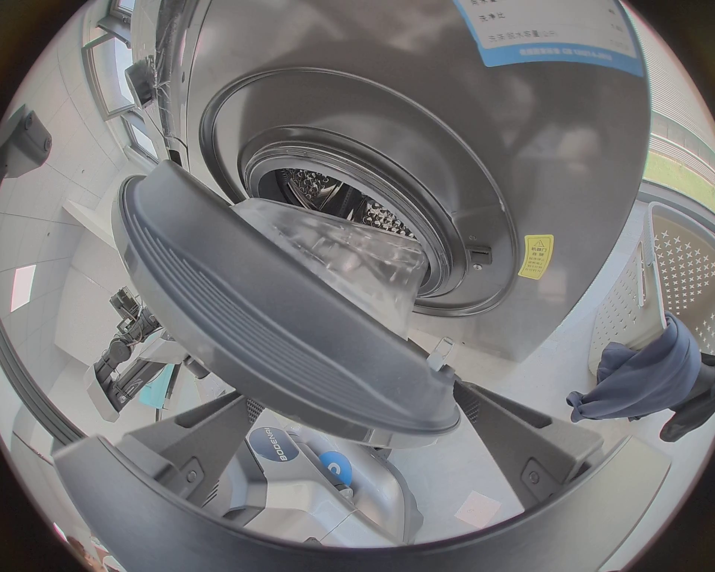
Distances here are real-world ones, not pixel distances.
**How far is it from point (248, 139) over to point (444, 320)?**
Approximately 16.3 inches.

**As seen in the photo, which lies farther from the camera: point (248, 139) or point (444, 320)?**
Point (444, 320) sits farther back.

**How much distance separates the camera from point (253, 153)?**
About 6.2 inches.

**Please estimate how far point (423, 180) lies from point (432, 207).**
~1.0 inches

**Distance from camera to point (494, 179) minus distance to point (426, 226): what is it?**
That's about -2.9 inches.

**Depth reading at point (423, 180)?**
That's 4.3 inches.

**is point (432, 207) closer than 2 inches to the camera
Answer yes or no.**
No.

